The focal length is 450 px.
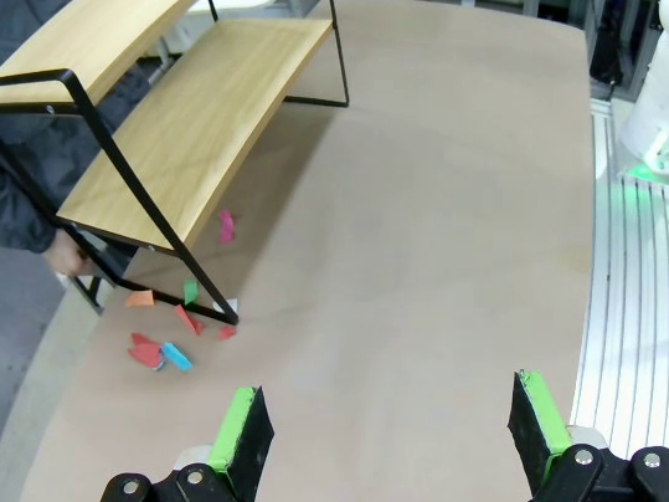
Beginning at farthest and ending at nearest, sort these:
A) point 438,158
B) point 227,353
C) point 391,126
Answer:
1. point 391,126
2. point 438,158
3. point 227,353

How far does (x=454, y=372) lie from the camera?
0.456 metres

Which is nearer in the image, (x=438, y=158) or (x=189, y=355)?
(x=189, y=355)

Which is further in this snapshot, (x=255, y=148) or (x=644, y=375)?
(x=255, y=148)

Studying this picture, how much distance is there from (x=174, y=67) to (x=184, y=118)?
13.9 cm

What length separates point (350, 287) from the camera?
1.743 feet

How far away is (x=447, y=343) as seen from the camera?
1.559 feet

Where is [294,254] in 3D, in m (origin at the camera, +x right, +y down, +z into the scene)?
(-0.050, 0.004, 0.570)

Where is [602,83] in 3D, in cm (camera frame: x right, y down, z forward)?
(125.4, -79.7, 176.2)

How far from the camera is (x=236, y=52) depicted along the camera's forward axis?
56.9 centimetres

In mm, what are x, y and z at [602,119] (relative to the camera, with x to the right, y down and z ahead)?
(568, -283, 815)

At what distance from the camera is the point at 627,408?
0.514m

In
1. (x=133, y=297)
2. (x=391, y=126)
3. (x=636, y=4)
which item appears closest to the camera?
(x=133, y=297)

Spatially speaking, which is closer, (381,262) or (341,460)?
(341,460)

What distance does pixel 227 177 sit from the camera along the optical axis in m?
0.445

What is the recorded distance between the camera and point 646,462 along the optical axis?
0.078 m

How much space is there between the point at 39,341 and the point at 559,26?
2.036 metres

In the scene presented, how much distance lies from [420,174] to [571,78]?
0.376 metres

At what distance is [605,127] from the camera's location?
2.641 ft

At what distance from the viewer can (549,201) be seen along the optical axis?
0.557m

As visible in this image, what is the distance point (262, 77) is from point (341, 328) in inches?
12.42

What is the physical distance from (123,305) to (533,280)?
530 mm

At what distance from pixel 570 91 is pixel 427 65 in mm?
260
